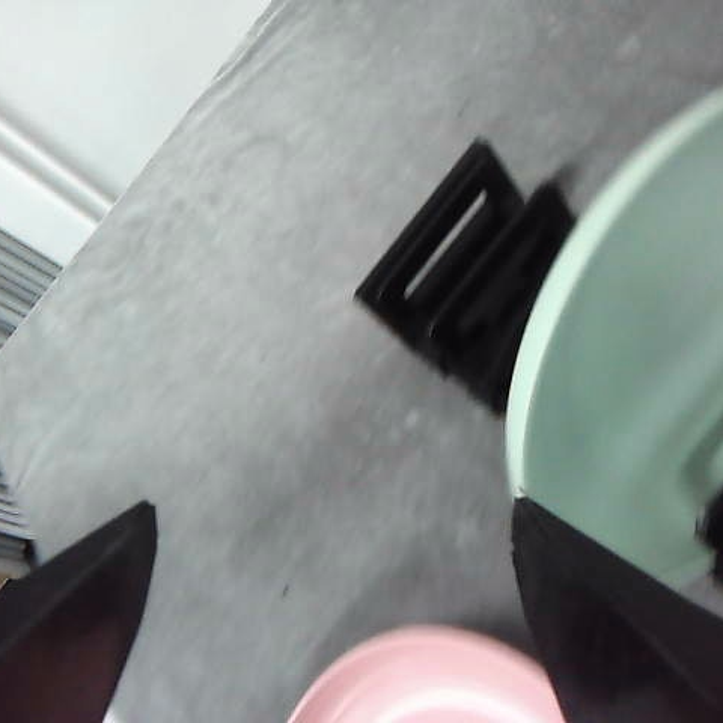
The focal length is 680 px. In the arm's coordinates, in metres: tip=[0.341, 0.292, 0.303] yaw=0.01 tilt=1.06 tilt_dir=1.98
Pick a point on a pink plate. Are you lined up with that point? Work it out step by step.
Pink plate: pixel (425, 674)
Where the gripper would land if lowered vertically: (661, 690)
Gap right in the picture ≈ -0.110 m
Gap up in the picture ≈ 0.011 m
Picture right, in the arm's axes = (cos(yaw), sin(yaw)) = (cos(0.01), sin(0.01)) = (1.000, 0.010)
Picture up, in the arm's axes = (-sin(yaw), cos(yaw)) = (-0.010, 1.000)
Move = gap right × picture right + gap up × picture up = -0.110 × (1.000, 0.010) + 0.011 × (-0.010, 1.000) = (-0.110, 0.010) m
New position = tip + move = (0.341, 0.292) + (-0.110, 0.010) = (0.231, 0.302) m
Length of the move = √((-0.110)² + 0.010²) = 0.110 m
Lined up (within 0.02 m)? 0.110 ≥ 0.02, so no
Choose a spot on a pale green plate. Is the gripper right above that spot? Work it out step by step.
Pale green plate: pixel (658, 360)
Where the gripper would land if lowered vertically: (661, 690)
Gap right in the picture ≈ 0.047 m
Gap up in the picture ≈ 0.104 m
Picture right, in the arm's axes = (cos(yaw), sin(yaw)) = (cos(0.01), sin(0.01)) = (1.000, 0.010)
Picture up, in the arm's axes = (-sin(yaw), cos(yaw)) = (-0.010, 1.000)
Move = gap right × picture right + gap up × picture up = 0.047 × (1.000, 0.010) + 0.104 × (-0.010, 1.000) = (0.046, 0.104) m
New position = tip + move = (0.341, 0.292) + (0.046, 0.104) = (0.387, 0.396) m
Length of the move = √(0.046² + 0.104²) = 0.114 m
Lined up (within 0.02 m)? 0.114 ≥ 0.02, so no
